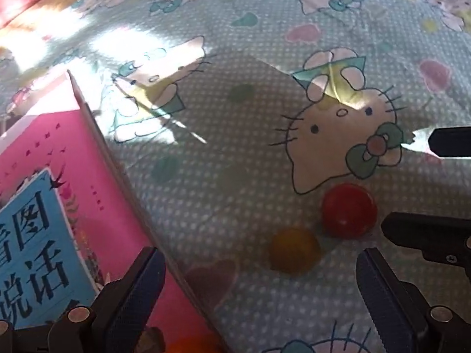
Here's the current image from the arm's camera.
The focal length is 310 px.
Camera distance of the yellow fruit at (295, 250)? Maybe 15.6cm.
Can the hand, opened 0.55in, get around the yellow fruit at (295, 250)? No
